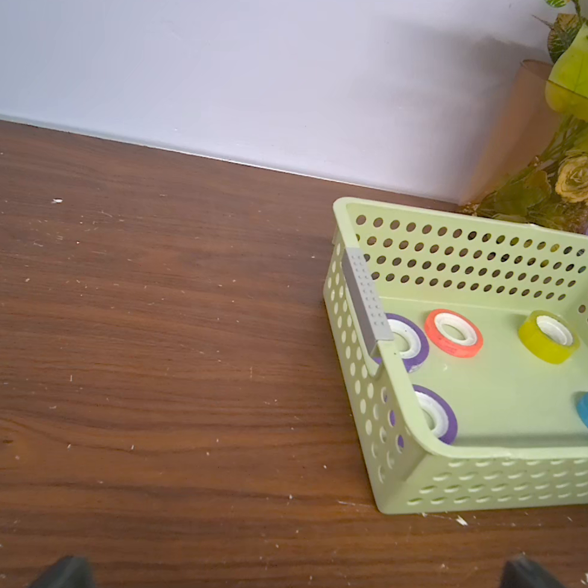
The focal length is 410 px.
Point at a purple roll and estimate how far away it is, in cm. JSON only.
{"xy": [403, 326], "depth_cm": 34.5}
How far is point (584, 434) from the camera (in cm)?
32.3
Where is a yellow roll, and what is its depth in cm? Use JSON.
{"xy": [548, 337], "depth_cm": 37.1}
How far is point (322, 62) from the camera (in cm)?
48.3
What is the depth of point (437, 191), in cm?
61.2
